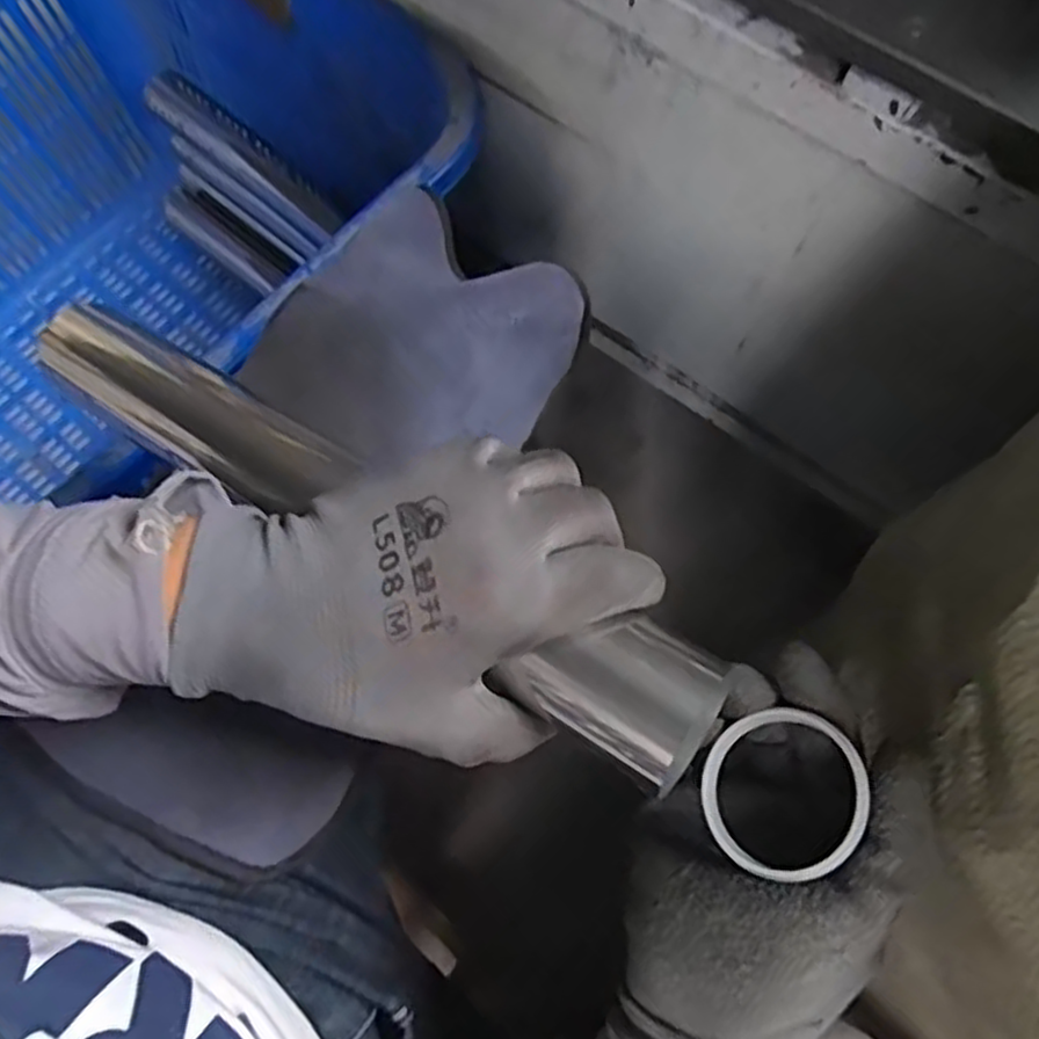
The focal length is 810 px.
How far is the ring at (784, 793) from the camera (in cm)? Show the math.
Edges: (783, 703), (783, 883)
True size ~ 6.8 cm
Size in pixels = 883 - 703 = 180 px
Distance from the camera = focal length * true size / size in pixels = 810 * 6.8 / 180 = 30.6 cm
